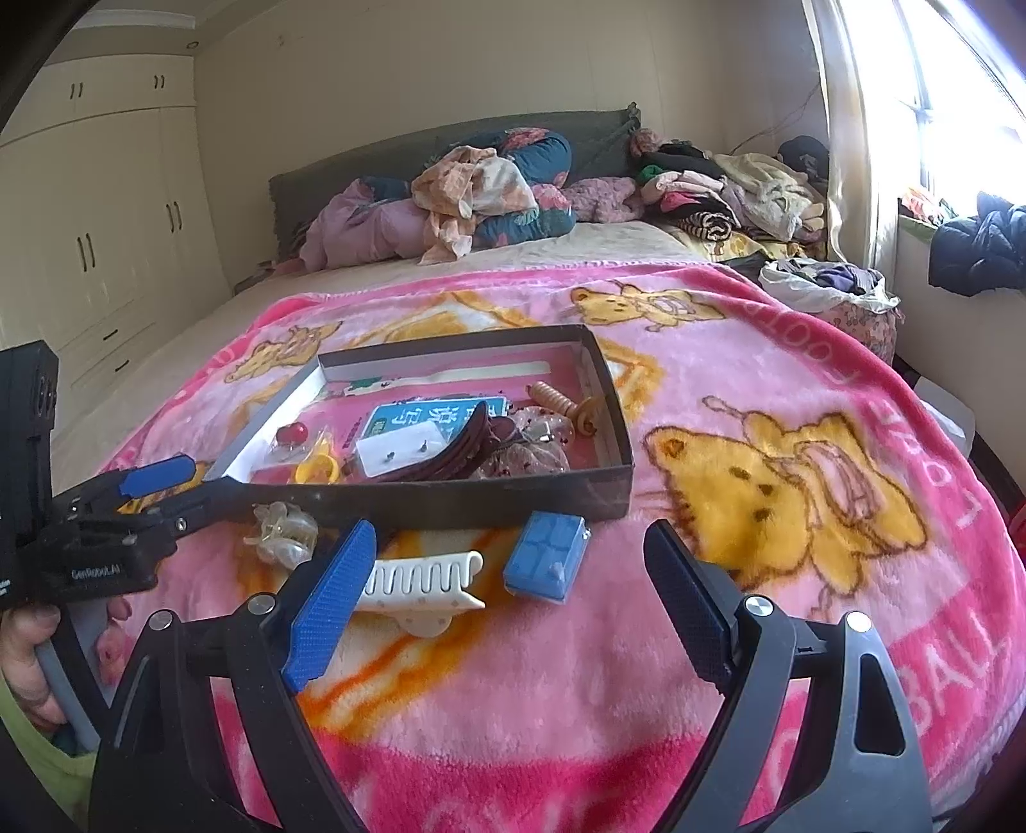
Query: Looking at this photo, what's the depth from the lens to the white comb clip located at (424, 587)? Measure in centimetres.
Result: 17.1 cm
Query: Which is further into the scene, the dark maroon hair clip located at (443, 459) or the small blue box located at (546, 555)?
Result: the dark maroon hair clip
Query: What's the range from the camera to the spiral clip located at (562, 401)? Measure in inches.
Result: 11.9 in
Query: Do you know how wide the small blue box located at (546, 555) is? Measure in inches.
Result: 1.3 in
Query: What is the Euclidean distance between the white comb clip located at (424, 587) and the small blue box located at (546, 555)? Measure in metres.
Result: 0.060 m
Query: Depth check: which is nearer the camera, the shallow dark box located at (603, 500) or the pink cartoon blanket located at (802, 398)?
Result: the shallow dark box
